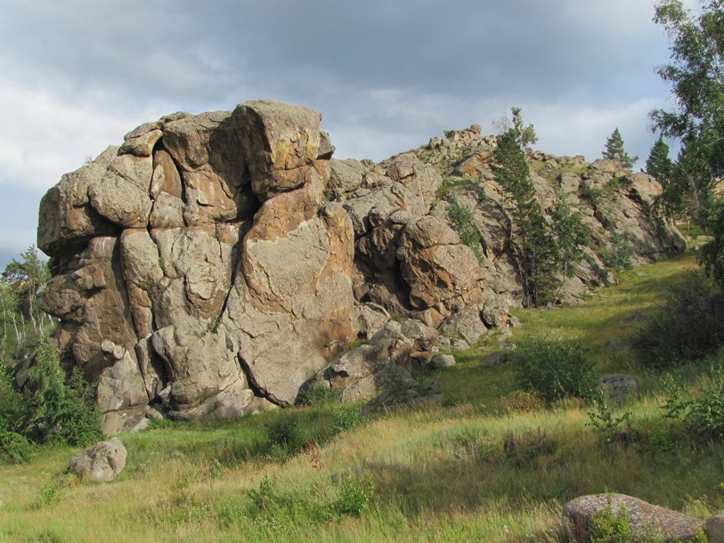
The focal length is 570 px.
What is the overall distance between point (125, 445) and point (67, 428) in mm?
4850

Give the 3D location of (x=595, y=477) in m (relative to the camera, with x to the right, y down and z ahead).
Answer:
(3.76, 3.34, 9.34)

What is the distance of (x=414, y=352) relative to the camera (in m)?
30.6

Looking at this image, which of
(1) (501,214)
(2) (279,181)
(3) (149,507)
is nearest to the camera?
(3) (149,507)

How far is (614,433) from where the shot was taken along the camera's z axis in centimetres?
1058

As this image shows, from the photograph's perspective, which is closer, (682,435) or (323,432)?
(682,435)

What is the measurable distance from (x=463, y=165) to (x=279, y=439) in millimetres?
44278

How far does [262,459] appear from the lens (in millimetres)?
17092

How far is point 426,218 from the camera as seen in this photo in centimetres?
3700

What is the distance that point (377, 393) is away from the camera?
2607cm

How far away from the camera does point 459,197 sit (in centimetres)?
4966

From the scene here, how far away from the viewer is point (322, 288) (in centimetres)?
3125

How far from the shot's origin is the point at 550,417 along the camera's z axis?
1331 centimetres

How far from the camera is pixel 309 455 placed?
15.2 meters

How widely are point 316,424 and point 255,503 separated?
9.49 m

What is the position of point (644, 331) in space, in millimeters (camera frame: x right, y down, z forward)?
(10819, 2317, 22401)

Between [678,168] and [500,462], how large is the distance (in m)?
15.1

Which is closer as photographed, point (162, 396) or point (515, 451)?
point (515, 451)

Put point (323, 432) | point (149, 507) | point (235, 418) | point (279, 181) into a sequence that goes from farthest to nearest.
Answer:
1. point (279, 181)
2. point (235, 418)
3. point (323, 432)
4. point (149, 507)

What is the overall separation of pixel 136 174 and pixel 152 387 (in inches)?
443

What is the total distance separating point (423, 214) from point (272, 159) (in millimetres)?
16171

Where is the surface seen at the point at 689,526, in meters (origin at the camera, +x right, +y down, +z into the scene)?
(3.61, 2.82, 6.42)

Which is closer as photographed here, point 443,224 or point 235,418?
point 235,418
